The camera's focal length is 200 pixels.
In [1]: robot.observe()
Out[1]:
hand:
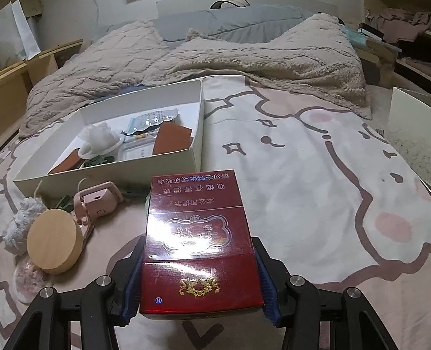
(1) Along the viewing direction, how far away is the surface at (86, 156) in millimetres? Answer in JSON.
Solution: {"estimate_mm": 264}
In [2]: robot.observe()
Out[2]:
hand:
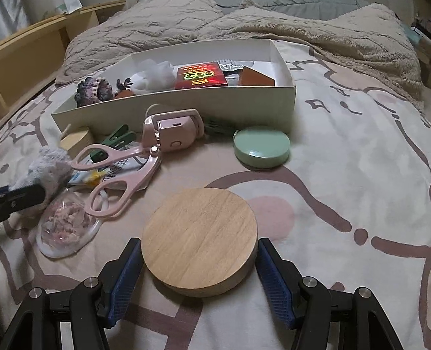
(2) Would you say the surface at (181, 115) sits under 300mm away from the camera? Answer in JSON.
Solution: {"estimate": true}
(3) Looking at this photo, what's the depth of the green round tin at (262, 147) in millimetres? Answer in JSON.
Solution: {"estimate_mm": 167}
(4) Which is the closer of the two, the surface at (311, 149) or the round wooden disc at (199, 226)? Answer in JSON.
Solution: {"estimate": "round wooden disc at (199, 226)"}
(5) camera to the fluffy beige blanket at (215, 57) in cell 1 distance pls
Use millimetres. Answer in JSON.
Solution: {"estimate_mm": 485}
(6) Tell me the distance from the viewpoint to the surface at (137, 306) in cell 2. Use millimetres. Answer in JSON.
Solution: {"estimate_mm": 92}
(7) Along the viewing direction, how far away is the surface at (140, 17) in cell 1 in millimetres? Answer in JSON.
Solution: {"estimate_mm": 938}
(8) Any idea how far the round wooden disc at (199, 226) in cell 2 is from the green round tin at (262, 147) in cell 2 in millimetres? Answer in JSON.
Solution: {"estimate_mm": 92}
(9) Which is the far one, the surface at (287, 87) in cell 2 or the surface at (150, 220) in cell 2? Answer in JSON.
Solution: {"estimate": "surface at (287, 87) in cell 2"}
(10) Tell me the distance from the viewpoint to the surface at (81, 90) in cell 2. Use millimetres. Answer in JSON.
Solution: {"estimate_mm": 263}
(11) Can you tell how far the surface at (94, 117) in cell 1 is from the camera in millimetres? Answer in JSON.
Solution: {"estimate_mm": 428}
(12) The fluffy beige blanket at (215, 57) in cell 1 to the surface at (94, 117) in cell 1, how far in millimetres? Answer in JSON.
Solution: {"estimate_mm": 347}
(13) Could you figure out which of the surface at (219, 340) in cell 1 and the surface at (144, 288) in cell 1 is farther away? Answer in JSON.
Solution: {"estimate": "surface at (219, 340) in cell 1"}
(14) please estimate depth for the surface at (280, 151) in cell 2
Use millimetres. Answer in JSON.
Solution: {"estimate_mm": 162}
